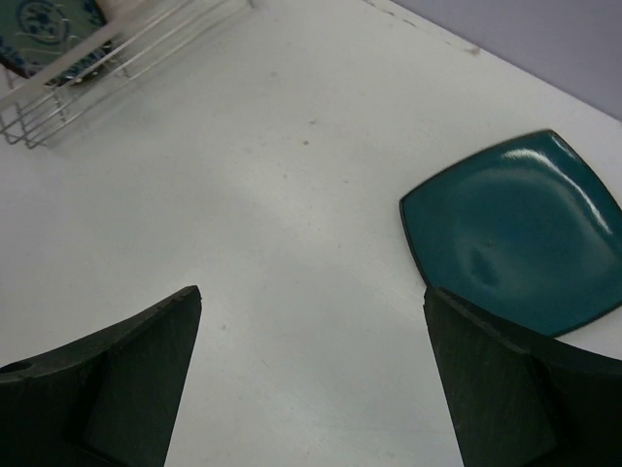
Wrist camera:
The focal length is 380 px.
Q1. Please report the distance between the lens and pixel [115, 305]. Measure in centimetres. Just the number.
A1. 46.0

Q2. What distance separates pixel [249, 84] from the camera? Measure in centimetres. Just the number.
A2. 48.8

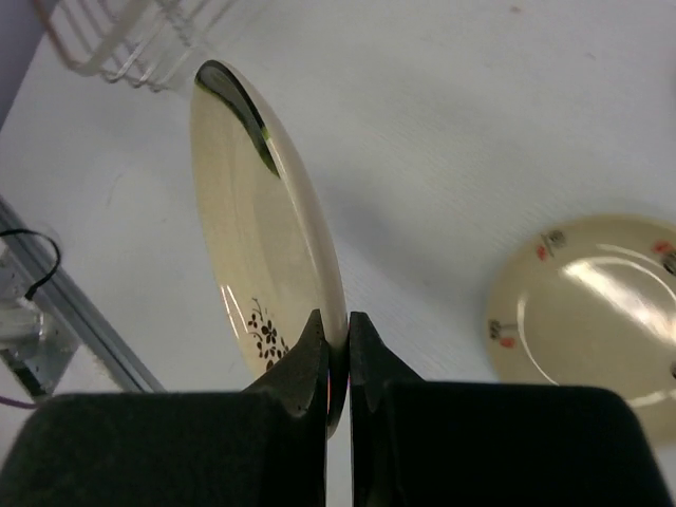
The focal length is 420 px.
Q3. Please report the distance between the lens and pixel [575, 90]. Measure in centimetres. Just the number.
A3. 31.2

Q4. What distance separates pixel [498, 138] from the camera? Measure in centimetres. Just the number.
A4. 33.2

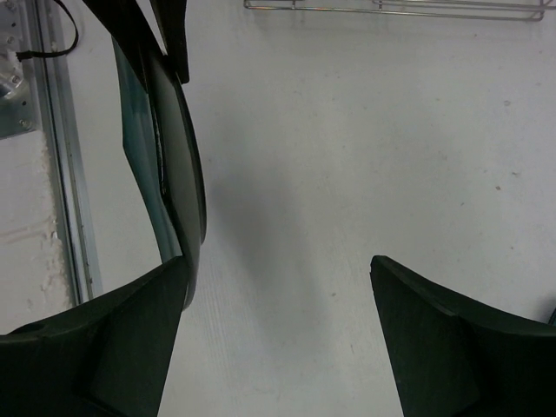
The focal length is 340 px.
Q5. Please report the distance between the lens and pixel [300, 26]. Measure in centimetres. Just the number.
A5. 44.6

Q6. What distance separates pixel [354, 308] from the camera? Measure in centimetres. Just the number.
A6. 38.8

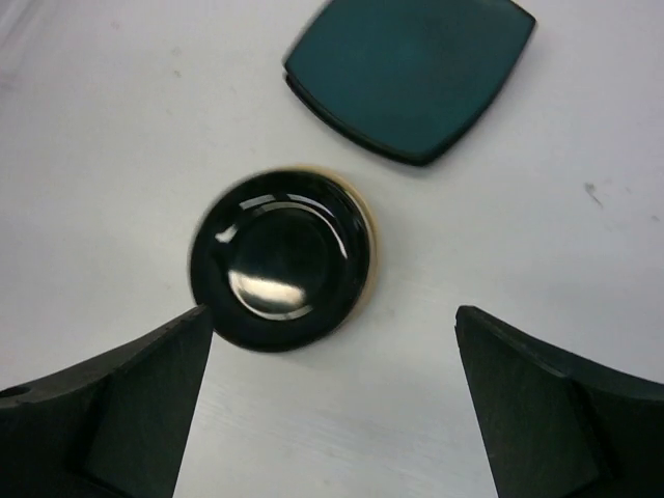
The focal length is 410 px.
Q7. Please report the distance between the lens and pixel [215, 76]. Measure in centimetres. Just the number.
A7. 42.2

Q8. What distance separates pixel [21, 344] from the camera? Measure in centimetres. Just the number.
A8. 39.3

